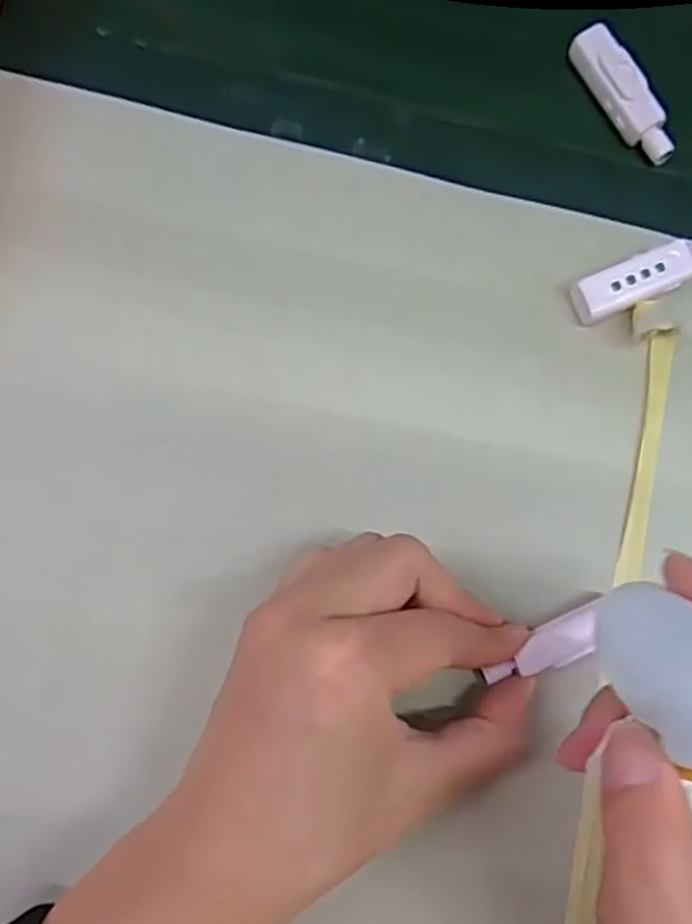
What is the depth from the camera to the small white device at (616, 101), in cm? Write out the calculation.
Edge pixels: (581, 31), (668, 158)
Real size parallel to the image plane ≈ 6.0 cm
Size in the image = sqrt((668 - 581)^2 + (158 - 31)^2) = 154 px
Focal length ≈ 760 px
Distance from the camera = focal length * real size / size in the image = 760 * 6.0 / 154 = 29.6 cm
